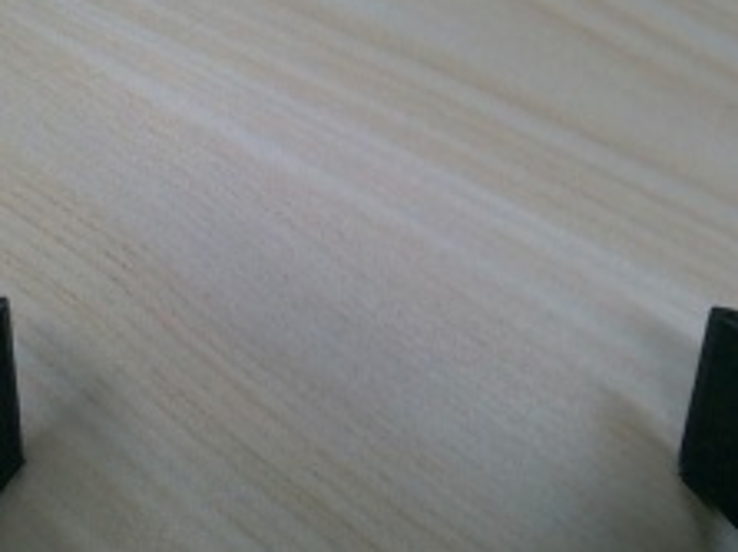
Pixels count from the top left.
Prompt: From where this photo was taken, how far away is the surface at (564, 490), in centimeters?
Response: 10.0

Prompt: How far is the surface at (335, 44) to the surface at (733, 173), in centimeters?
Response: 7.2

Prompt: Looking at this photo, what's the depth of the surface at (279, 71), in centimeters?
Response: 12.9

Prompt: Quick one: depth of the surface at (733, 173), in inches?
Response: 5.1

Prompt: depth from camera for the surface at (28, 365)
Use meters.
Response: 0.097

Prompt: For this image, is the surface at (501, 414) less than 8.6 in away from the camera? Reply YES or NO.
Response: YES

